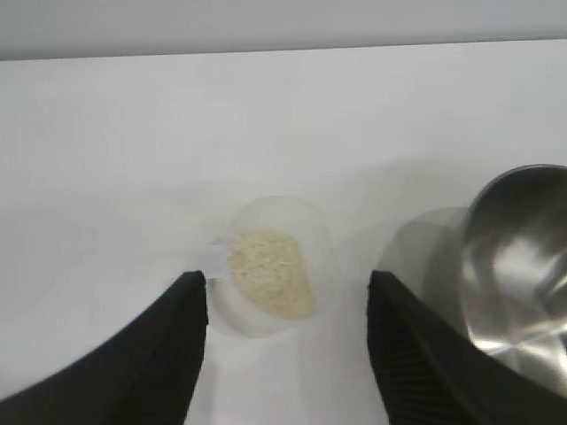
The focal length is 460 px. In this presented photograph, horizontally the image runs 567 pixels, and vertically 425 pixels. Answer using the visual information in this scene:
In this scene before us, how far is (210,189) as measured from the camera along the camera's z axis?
34.5 cm

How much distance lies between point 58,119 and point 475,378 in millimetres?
341

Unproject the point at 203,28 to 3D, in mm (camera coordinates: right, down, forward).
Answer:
(-76, -151, 403)

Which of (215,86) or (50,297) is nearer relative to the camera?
(50,297)

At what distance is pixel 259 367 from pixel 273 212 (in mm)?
104

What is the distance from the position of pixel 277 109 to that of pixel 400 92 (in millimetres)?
138

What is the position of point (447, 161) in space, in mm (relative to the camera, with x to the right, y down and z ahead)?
(147, -36, 429)

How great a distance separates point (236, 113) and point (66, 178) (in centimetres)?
14.3

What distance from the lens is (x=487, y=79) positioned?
0.505 meters

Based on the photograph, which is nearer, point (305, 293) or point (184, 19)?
point (305, 293)

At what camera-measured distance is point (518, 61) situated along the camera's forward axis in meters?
0.534

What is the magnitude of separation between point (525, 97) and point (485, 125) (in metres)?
0.078

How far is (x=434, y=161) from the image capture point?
425mm

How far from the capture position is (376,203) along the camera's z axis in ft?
1.258

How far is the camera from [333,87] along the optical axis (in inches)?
17.20

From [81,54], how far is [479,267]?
37.0cm

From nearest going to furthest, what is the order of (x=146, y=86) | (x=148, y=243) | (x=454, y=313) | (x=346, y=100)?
(x=454, y=313), (x=148, y=243), (x=146, y=86), (x=346, y=100)

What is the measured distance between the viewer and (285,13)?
417 mm

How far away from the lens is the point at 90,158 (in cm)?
32.9

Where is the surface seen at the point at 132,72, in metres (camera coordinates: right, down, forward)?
(-0.129, -0.105, 0.377)

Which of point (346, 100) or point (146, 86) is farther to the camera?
point (346, 100)

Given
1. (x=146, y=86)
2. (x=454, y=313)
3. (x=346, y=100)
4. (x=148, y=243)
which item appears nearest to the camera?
(x=454, y=313)

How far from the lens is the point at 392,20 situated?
0.474 m
